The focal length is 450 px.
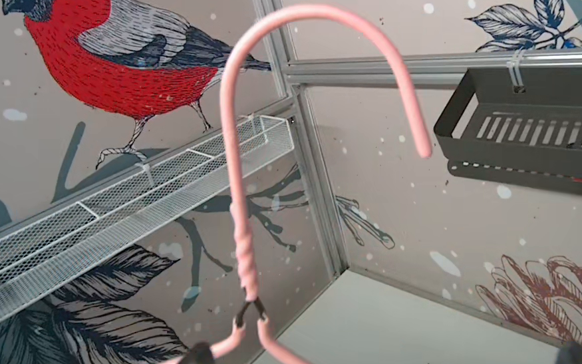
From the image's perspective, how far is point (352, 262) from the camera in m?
1.014

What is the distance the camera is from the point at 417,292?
2.881 ft

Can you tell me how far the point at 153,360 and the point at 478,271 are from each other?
0.550 metres

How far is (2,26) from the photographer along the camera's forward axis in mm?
617

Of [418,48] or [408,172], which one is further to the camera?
[408,172]

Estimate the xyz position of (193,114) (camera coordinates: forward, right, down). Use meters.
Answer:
(0.789, -0.155, -0.111)

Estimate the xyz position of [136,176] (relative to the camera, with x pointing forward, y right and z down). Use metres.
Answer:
(0.712, -0.214, -0.014)

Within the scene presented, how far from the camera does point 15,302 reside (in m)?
0.590

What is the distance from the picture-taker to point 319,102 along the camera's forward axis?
86.9cm

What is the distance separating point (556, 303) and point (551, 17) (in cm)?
42.0

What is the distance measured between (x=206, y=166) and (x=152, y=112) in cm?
11.4

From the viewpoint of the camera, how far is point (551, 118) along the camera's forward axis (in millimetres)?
483

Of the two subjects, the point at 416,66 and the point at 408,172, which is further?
the point at 408,172

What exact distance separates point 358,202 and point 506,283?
0.317m

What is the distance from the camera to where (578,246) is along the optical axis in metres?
0.613

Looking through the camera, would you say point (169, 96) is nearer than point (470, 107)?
No

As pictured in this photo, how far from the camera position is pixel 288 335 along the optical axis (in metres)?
0.880
